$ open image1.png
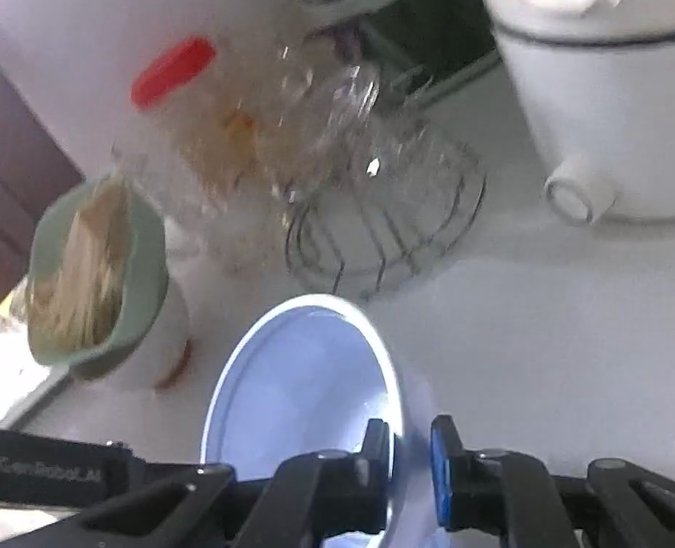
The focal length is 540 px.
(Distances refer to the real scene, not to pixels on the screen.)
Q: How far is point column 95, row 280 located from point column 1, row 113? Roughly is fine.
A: ~250 mm
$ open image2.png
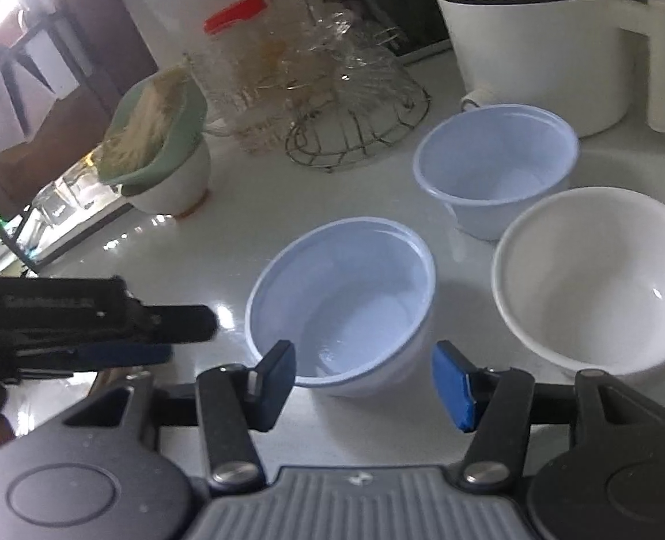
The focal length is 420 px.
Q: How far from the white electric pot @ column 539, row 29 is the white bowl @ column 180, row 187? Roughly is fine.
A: ~373 mm
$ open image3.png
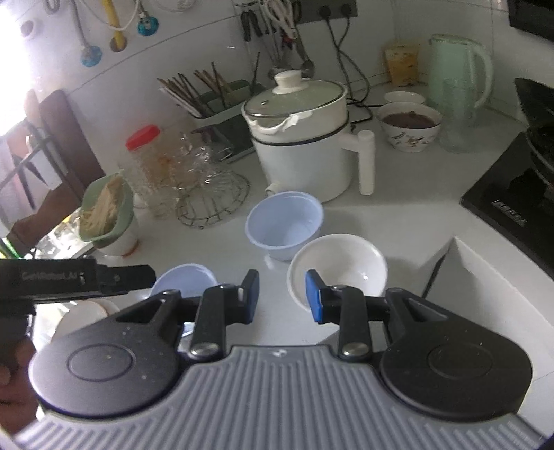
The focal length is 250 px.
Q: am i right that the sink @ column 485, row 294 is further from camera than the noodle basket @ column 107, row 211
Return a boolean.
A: false
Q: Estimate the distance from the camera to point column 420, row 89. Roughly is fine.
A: ~777 mm
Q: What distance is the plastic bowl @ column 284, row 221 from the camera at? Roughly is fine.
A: ~433 mm
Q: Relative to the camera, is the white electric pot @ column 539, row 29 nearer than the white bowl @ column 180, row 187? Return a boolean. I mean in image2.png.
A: true
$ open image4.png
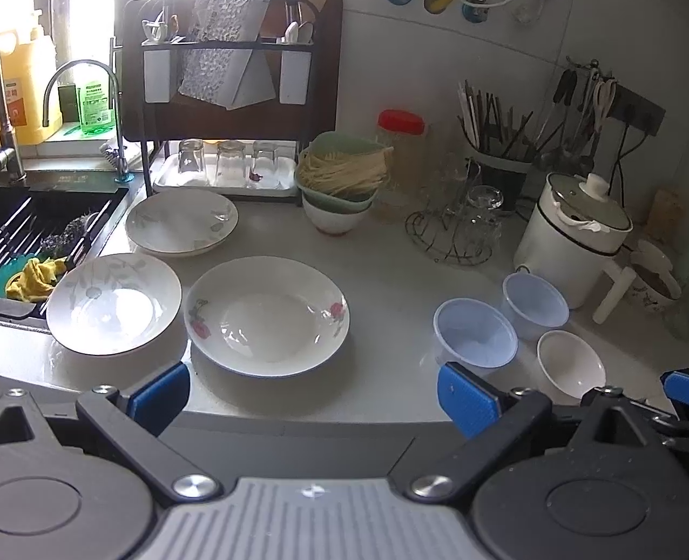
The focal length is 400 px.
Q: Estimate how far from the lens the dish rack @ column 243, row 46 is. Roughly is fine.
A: ~538 mm
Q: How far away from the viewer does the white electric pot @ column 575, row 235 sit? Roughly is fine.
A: ~558 mm
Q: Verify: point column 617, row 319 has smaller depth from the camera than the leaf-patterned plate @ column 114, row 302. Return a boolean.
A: false
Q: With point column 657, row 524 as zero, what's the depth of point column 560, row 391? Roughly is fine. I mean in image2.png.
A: ~47 mm
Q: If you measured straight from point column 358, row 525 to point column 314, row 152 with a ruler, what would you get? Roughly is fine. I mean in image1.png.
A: ~248 mm
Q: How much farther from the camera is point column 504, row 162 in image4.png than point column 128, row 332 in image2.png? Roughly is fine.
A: 603 mm
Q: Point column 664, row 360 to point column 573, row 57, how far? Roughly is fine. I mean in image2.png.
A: ~229 mm
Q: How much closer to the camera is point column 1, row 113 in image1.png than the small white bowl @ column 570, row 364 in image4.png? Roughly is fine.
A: 92 mm
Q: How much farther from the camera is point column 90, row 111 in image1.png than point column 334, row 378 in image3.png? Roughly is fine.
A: 462 mm
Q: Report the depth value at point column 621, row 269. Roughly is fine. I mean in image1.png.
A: ~289 mm
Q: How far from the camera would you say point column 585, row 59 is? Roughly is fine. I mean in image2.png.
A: ~250 mm
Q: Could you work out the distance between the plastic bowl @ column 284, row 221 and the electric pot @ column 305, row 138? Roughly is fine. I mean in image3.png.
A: ~145 mm
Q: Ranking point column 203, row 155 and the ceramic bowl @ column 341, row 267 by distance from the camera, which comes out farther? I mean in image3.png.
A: point column 203, row 155
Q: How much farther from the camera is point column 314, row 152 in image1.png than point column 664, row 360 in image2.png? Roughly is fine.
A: 170 mm
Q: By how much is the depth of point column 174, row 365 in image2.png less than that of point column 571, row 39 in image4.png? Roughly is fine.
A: 355 mm
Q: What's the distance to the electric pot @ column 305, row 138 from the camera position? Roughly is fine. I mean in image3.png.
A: ~359 mm
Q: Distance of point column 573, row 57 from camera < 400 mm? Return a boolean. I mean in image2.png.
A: true
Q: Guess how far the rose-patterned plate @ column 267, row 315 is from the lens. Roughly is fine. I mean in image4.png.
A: ~520 mm
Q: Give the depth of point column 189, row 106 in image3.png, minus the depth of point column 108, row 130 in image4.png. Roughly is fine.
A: -278 mm
